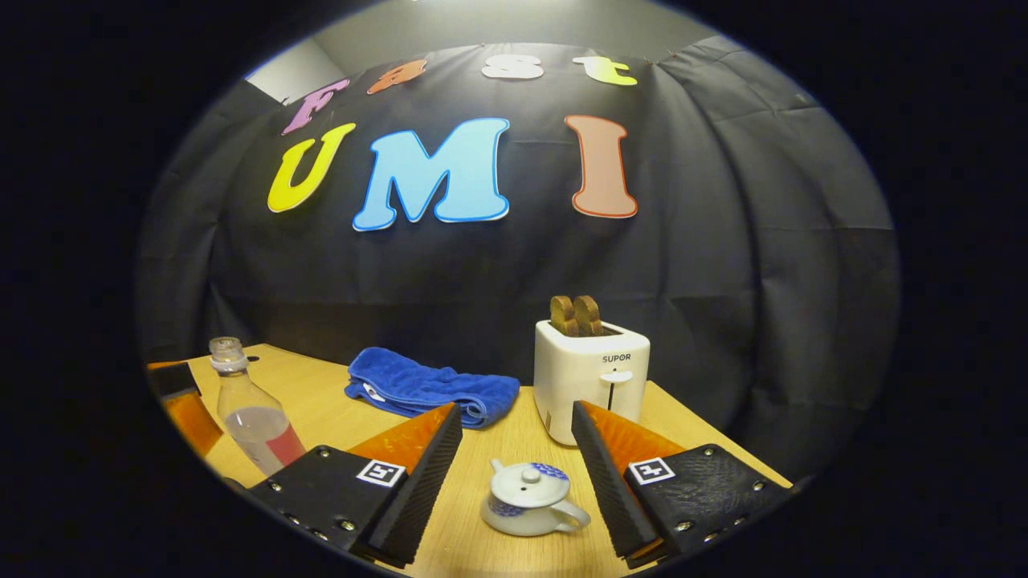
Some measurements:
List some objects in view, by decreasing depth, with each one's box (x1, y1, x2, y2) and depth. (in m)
colorful letter cutout: [565, 115, 638, 218]; 0.510 m
colorful letter cutout: [353, 118, 509, 231]; 0.479 m
blue towel: [345, 347, 520, 429]; 0.432 m
toasted bread slice: [573, 295, 603, 336]; 0.366 m
toasted bread slice: [550, 295, 581, 337]; 0.354 m
white toaster: [533, 320, 650, 446]; 0.260 m

